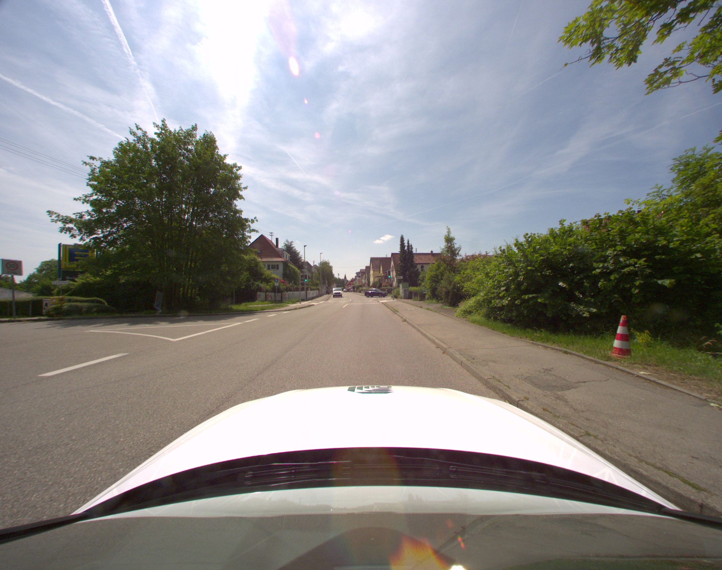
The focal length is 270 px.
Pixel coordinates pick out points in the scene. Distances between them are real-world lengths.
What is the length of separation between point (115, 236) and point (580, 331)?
2841cm

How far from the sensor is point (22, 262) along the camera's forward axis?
52.9ft

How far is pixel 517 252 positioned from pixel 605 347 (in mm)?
4334

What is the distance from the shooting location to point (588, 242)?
7.26 m

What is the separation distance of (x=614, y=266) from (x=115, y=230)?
25.9m

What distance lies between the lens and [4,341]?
8.86 meters

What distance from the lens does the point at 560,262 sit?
25.0 feet

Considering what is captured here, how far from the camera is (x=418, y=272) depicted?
231 ft

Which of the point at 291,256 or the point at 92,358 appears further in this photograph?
the point at 291,256

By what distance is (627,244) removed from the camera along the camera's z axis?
6781mm

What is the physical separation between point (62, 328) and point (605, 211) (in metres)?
20.4

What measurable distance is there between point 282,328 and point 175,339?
3.43 m

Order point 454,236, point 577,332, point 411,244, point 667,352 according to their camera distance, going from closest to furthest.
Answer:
1. point 667,352
2. point 577,332
3. point 454,236
4. point 411,244

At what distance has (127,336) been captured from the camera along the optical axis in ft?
30.5

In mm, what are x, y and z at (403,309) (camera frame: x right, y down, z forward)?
(2351, 1642, 17105)

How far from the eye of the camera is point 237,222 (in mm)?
21095

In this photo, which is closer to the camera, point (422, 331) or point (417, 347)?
point (417, 347)

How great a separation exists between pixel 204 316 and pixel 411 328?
543 inches

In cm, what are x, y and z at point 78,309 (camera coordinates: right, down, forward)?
(-1892, 170, 1781)

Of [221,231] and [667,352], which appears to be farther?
[221,231]

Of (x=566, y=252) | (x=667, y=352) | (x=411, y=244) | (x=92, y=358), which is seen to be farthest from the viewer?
(x=411, y=244)

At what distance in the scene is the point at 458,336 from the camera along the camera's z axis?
7.27 m

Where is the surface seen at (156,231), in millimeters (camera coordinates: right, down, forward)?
(-14198, -3460, 18258)
